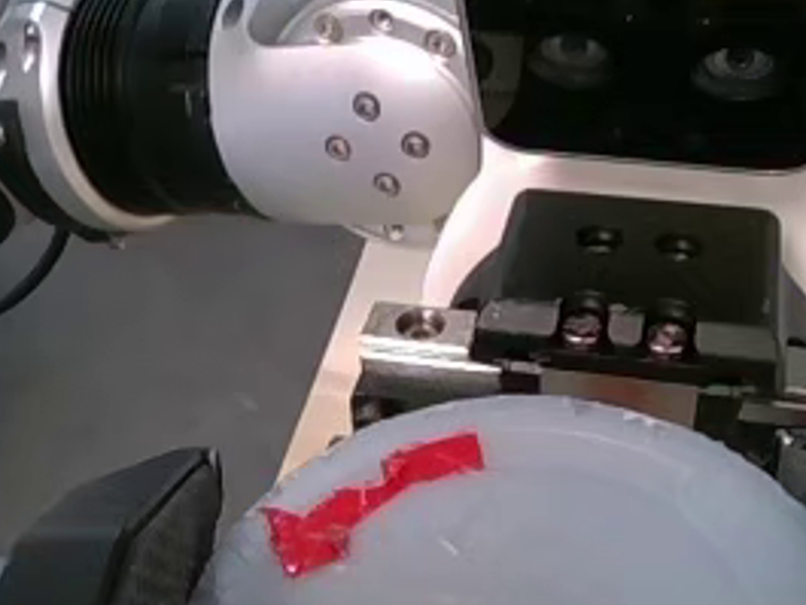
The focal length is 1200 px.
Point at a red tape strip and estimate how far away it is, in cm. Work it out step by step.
Position in the image: (311, 539)
Edge pixels: (276, 546), (483, 457)
Apparent size = sqrt((483 - 276)^2 + (546 - 457)^2) = 225 px
Real size ≈ 1.7 cm
Distance = focal length * real size / apparent size = 1200 * 1.7 / 225 = 9.1 cm
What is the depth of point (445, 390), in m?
0.145
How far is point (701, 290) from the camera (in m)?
0.147
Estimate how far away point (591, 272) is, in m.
0.151
